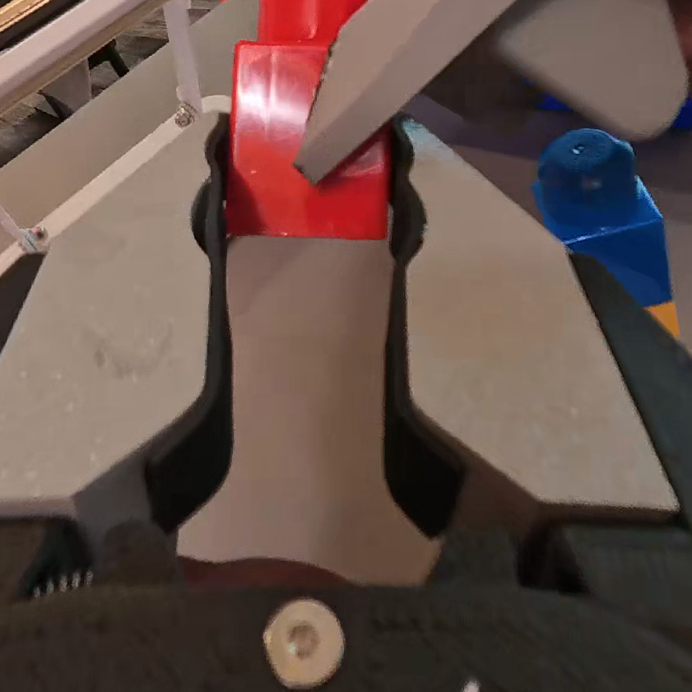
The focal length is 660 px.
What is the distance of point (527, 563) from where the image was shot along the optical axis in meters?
0.075

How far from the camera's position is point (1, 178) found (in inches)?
21.19

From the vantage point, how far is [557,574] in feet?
0.229

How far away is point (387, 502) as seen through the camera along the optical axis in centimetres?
25.9

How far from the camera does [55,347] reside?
79mm

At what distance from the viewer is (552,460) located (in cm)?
7.3

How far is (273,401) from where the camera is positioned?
0.987 feet

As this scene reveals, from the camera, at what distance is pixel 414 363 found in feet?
0.265

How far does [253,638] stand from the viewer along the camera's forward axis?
5.7cm

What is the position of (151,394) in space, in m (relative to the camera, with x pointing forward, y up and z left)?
(0.076, -0.004, 0.022)
